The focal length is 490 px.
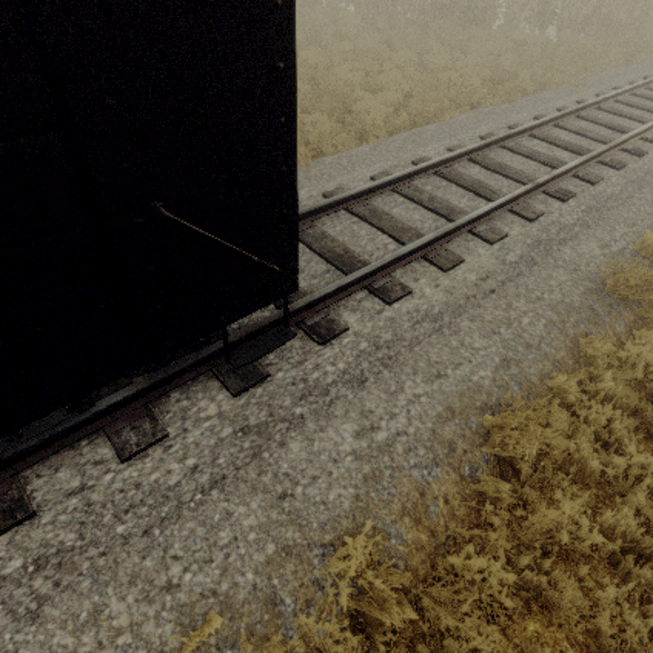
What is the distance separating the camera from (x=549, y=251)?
6.87 metres

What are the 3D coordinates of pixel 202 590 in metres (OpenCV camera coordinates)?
(-0.85, 1.84, 3.75)

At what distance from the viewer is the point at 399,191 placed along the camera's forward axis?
7667mm

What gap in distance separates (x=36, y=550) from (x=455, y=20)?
79.3ft

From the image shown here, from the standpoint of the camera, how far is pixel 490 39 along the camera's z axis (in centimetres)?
1758

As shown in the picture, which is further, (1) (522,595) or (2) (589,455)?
(2) (589,455)

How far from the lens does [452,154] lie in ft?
27.4

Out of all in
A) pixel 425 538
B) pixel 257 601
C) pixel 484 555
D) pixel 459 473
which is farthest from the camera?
pixel 459 473

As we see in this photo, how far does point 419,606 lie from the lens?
4147 millimetres

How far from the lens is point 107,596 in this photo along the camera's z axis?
373 centimetres

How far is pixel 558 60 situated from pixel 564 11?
24.6ft

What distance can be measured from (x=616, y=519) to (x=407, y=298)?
3003 mm

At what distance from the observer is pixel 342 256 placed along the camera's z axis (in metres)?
6.34

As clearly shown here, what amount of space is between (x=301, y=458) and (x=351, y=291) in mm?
2104

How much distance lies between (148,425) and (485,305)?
157 inches

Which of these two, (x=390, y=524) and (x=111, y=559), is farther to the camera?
(x=390, y=524)

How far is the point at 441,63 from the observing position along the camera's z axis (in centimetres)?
1408

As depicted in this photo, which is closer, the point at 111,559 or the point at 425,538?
the point at 111,559

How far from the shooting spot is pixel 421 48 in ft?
51.5

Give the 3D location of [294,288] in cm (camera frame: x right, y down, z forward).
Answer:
(-24, -33, 408)

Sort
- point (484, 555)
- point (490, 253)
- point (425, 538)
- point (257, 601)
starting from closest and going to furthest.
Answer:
1. point (257, 601)
2. point (484, 555)
3. point (425, 538)
4. point (490, 253)

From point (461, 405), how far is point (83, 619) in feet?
11.3

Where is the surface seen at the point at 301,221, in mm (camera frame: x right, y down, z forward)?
(-336, -1509, 6878)
